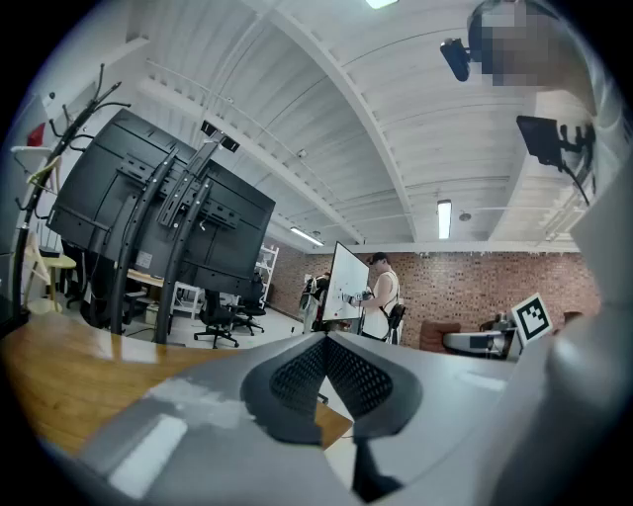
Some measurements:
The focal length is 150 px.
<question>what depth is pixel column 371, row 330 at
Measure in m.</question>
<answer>approximately 1.447 m</answer>
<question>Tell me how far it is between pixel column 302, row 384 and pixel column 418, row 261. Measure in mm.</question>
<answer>approximately 3968 mm</answer>
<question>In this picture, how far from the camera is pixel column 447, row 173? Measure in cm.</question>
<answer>approximately 150.9 cm</answer>
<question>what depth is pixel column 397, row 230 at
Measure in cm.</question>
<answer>approximately 338.5 cm</answer>
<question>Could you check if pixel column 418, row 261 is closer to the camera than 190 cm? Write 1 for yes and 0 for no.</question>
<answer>0</answer>
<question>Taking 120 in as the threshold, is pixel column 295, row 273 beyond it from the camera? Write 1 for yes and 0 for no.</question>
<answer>1</answer>
